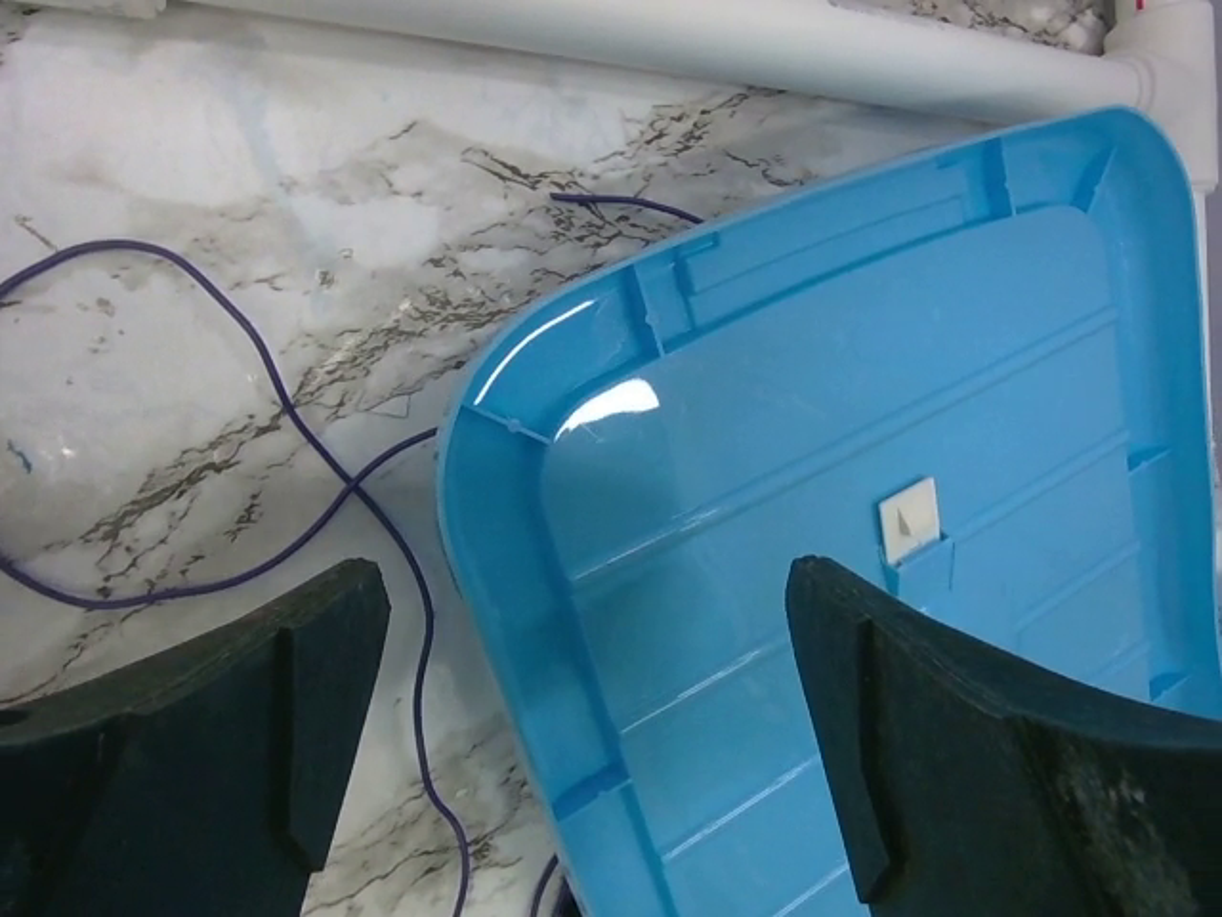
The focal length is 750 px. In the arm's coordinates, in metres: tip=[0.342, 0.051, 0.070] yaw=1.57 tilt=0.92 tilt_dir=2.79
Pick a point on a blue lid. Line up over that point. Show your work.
Blue lid: at (969, 316)
Spot straight below the gripper: (553, 549)
Offset right in the picture ≈ 0.116 m
Offset up in the picture ≈ 0.056 m
Picture right, in the arm's axes = (cos(yaw), sin(yaw)) = (cos(1.57), sin(1.57)) = (0.001, 1.000)
Picture up, in the arm's axes = (-sin(yaw), cos(yaw)) = (-1.000, 0.001)
Move = offset right · picture right + offset up · picture up = 0.116 · (0.001, 1.000) + 0.056 · (-1.000, 0.001) = (-0.056, 0.116) m
New position = tip + move = (0.342, 0.051) + (-0.056, 0.116) = (0.286, 0.167) m
Distance to move = √((-0.056)² + 0.116²) = 0.129 m
Lined up already (within 0.02 m)? 0.129 ≥ 0.02, so no
